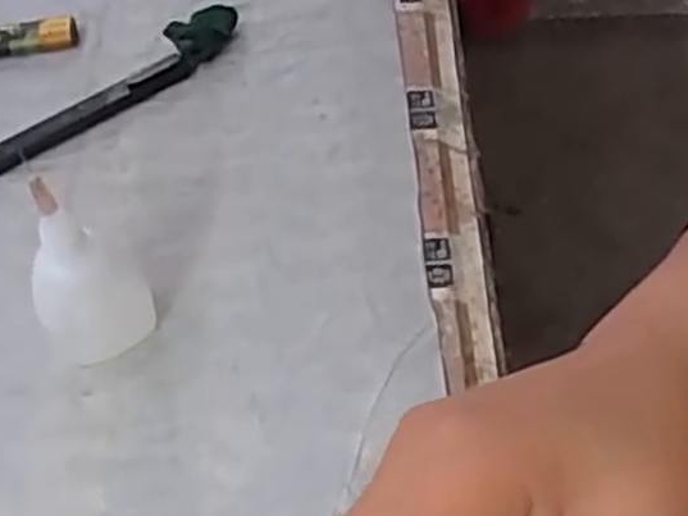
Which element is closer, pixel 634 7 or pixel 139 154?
pixel 139 154

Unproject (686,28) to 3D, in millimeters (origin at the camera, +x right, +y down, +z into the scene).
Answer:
(539, -361, 1508)

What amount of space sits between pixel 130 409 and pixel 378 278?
121 mm

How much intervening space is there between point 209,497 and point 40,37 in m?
0.285

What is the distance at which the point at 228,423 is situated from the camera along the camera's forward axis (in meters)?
0.392

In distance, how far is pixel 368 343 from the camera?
0.409 meters

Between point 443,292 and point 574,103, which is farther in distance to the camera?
point 574,103

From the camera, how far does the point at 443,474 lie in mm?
185

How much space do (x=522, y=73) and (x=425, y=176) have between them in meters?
1.034

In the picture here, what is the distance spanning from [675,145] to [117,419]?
3.879 feet

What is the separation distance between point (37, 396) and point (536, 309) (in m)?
0.869

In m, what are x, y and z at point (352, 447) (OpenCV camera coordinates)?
(0.004, 0.076, 0.382)

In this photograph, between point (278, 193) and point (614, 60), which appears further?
point (614, 60)

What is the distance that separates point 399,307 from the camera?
0.418m

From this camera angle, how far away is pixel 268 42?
20.66 inches

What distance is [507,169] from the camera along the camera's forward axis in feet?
4.377

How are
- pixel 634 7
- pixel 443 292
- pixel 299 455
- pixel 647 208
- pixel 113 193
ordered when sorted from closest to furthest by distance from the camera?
1. pixel 299 455
2. pixel 443 292
3. pixel 113 193
4. pixel 647 208
5. pixel 634 7

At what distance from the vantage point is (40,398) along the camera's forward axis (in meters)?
0.406

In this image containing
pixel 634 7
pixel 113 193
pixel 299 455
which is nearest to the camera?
pixel 299 455

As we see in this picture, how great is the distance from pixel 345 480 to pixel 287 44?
0.253 metres

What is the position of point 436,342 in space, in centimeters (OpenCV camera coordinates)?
(3.9, 3.6, 40.7)

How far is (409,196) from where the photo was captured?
1.483 feet

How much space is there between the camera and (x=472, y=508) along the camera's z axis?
0.183 metres
